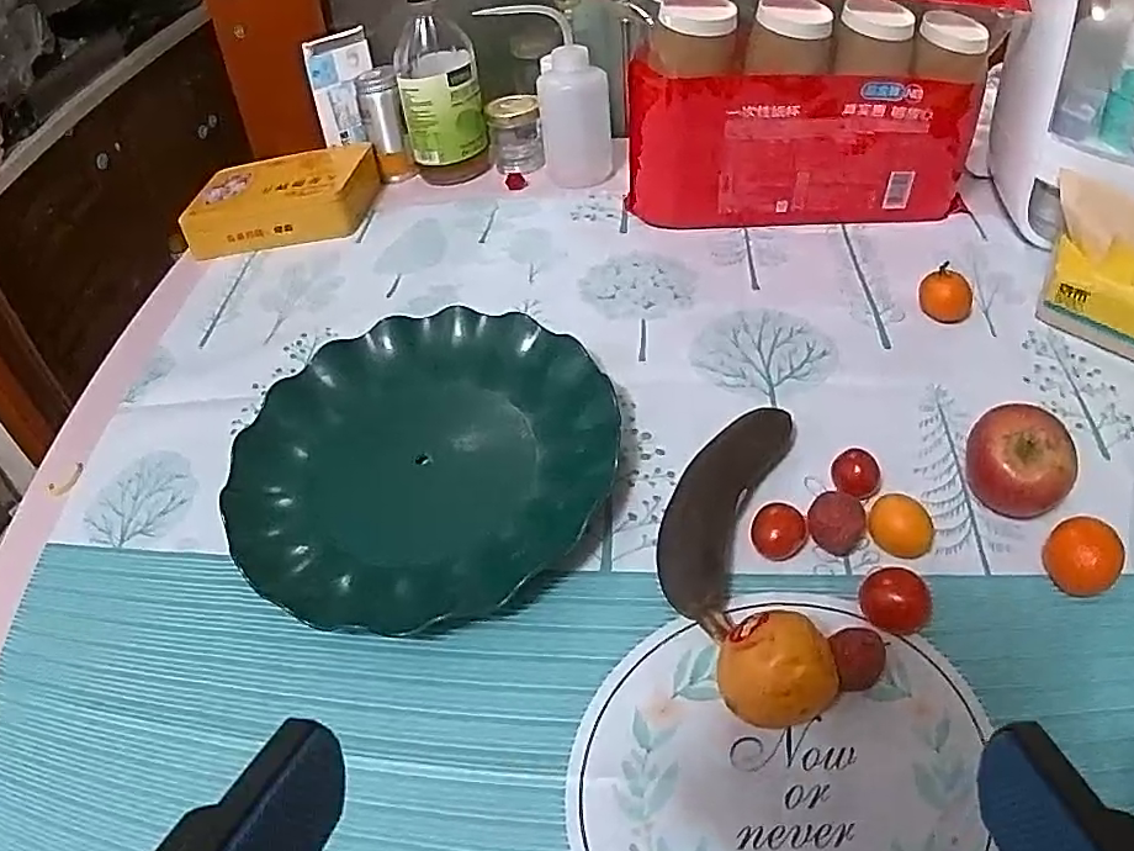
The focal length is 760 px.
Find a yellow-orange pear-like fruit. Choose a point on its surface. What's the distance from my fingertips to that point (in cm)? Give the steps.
Where the fingertips would meet: at (651, 711), depth ≈ 13.1 cm
Yellow-orange pear-like fruit: at (777, 667), depth ≈ 31.0 cm
Forward = object depth - fingertip depth = 31.0 - 13.1 = 17.9 cm
Right of the fingertips ≈ 5.2 cm
Down from the fingertips ≈ 3.0 cm
Distance = √(forward² + right² + down²) = √(17.9² + 5.2² + 3.0²) = 18.9 cm
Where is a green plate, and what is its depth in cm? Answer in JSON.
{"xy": [363, 566], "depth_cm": 39.3}
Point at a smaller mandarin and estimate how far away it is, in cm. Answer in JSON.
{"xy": [943, 292], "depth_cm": 49.8}
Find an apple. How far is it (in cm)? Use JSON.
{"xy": [1021, 456], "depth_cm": 37.8}
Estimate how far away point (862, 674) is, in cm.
34.1
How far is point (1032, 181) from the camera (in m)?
0.531
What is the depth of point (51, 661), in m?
0.360
